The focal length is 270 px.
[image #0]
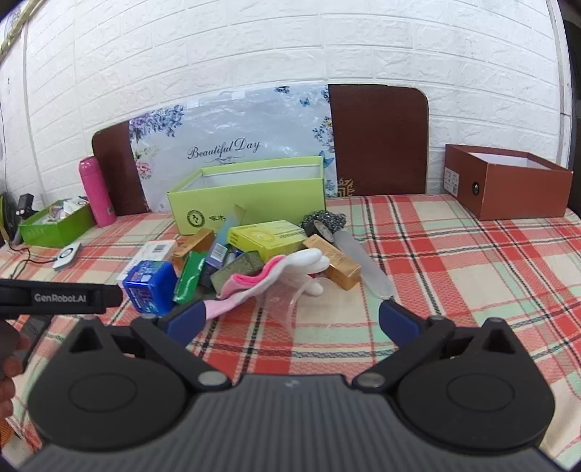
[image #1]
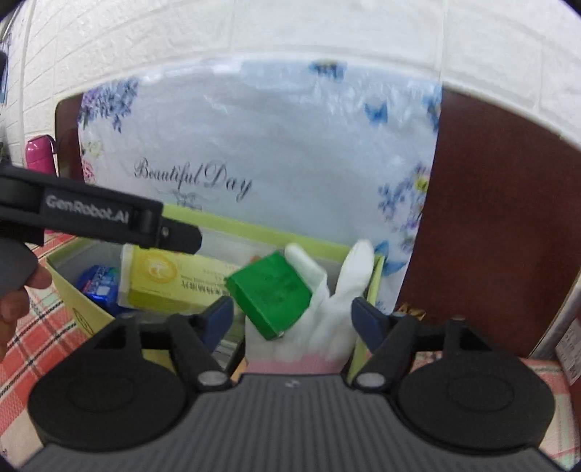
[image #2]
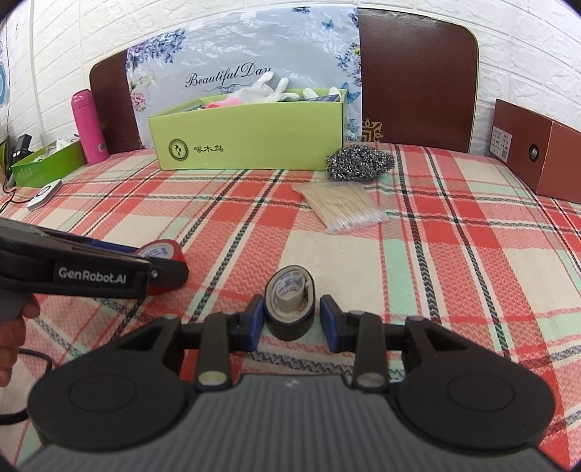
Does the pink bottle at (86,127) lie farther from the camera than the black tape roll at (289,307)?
yes
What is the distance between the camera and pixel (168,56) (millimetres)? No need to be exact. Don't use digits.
four hundred ten millimetres
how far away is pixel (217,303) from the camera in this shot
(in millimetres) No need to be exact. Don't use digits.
one hundred seventy-three millimetres
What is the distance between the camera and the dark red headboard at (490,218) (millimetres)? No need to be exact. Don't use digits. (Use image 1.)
one hundred eighty-four millimetres
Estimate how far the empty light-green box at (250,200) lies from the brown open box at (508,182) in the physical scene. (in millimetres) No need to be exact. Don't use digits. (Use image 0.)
four hundred sixty-five millimetres
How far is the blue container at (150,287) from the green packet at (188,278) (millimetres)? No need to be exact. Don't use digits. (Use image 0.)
fifty-four millimetres
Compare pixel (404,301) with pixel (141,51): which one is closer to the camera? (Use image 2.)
pixel (404,301)
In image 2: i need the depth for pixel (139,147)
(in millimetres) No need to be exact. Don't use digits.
five hundred fifty-one millimetres
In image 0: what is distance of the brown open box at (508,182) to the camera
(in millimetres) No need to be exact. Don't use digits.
three hundred sixty-two millimetres
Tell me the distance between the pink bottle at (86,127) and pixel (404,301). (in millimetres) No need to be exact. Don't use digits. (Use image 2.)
seven hundred sixteen millimetres
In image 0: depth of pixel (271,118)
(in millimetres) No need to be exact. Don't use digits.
five hundred twenty-three millimetres
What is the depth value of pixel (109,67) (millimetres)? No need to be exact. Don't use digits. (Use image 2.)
four hundred forty-one millimetres
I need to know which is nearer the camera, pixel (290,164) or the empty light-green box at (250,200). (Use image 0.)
the empty light-green box at (250,200)
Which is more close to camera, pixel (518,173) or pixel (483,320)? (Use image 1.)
pixel (518,173)
